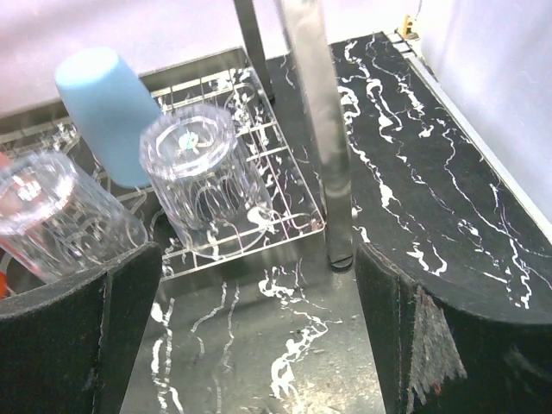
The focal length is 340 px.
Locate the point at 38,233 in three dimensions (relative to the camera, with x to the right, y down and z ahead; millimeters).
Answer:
(-147, 14, 208)

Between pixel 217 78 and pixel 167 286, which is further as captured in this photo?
pixel 217 78

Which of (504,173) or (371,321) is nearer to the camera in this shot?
(371,321)

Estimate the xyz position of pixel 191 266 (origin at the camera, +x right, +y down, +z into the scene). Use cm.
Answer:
(-8.1, 5.4, 32.3)

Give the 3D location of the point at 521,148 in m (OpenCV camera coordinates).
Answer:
(0.254, -0.064, 0.348)

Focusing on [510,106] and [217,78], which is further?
[217,78]

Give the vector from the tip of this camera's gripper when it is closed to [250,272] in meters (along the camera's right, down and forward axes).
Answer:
(-0.015, 0.038, 0.152)

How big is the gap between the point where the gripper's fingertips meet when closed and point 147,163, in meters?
0.11

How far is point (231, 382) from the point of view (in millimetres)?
258

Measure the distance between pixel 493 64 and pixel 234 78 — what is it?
0.32 metres

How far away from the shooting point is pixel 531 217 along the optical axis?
30.1 cm

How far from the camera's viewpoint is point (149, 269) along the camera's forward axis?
5.23 inches

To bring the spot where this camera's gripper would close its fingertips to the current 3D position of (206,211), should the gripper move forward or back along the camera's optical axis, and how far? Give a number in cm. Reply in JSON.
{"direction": "forward", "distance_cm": 8.5}

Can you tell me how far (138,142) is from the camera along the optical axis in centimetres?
29.7

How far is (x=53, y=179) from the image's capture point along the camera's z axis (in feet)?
0.72

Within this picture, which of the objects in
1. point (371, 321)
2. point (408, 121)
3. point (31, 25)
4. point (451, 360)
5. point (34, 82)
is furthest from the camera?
point (34, 82)

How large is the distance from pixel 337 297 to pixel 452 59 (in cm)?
36.4

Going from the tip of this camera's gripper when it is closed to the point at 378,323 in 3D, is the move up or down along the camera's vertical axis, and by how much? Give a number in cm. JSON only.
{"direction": "down", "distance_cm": 2.3}

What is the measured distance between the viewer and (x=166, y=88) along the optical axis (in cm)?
46.9

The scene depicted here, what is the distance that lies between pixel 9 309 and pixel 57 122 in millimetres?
453

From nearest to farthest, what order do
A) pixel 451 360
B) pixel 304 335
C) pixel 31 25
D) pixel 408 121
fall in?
1. pixel 451 360
2. pixel 304 335
3. pixel 408 121
4. pixel 31 25

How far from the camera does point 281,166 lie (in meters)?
0.38

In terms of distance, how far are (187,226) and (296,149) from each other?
0.620 feet

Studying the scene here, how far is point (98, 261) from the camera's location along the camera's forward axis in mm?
246

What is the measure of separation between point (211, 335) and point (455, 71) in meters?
0.43

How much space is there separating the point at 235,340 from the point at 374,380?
11.1cm

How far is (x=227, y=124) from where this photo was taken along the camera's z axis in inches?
8.78
